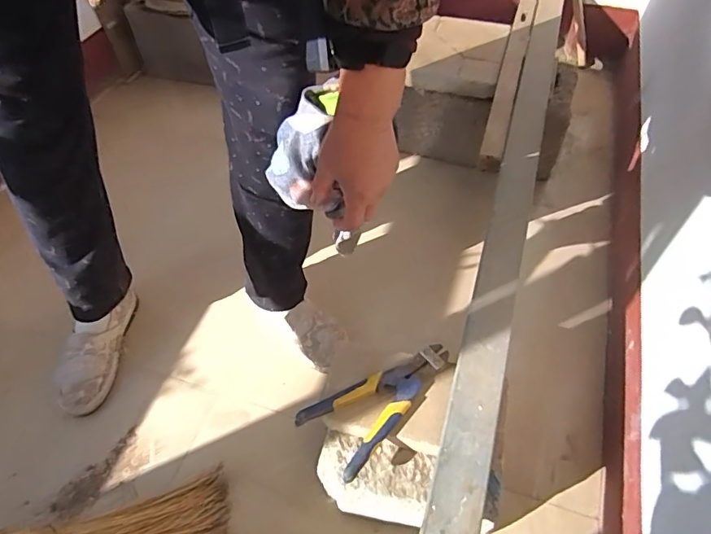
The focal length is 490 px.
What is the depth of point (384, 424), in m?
0.608
